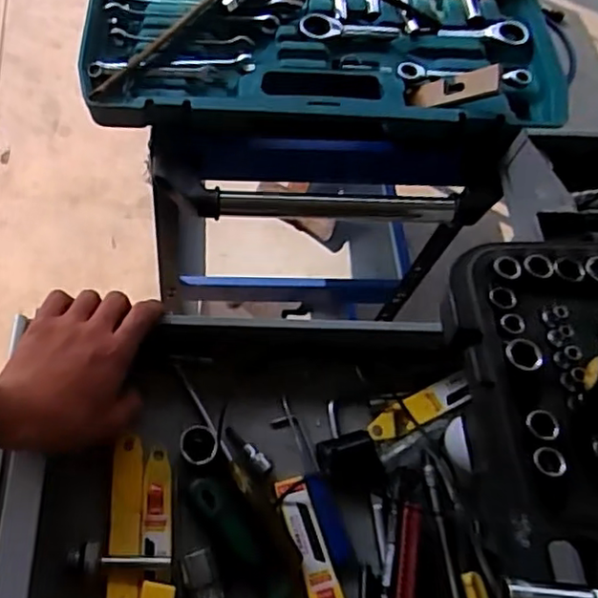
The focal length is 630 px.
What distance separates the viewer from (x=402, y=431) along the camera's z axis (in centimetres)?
54.9

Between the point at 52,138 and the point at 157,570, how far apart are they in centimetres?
110.9

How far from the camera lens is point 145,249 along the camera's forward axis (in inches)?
53.81

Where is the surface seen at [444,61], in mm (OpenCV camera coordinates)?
(140, -234, 633)

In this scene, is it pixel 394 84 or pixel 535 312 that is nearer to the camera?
pixel 535 312

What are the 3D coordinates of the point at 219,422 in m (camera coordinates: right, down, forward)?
(-0.069, 0.102, 0.539)

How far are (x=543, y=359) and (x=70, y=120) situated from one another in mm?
1207

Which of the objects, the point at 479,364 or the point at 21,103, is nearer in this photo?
the point at 479,364

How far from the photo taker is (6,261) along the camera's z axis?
128.4 centimetres

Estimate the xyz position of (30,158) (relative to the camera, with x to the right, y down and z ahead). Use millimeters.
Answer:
(-602, -315, 1315)

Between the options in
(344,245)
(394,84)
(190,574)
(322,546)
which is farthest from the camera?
(344,245)

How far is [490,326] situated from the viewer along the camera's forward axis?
42.4cm

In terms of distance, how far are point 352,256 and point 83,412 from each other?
24.07 inches

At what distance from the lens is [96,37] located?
58.9cm

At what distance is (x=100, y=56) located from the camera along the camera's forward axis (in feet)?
1.918

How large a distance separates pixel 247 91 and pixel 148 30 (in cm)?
14.2

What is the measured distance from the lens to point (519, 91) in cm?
65.2

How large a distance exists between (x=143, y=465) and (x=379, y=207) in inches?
12.21

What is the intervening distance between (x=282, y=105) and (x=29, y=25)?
4.295 feet

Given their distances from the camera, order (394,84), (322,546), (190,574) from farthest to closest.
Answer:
(394,84) → (322,546) → (190,574)

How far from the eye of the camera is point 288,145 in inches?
24.08

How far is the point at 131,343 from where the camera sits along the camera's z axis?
0.482m

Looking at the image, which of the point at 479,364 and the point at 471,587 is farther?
the point at 471,587
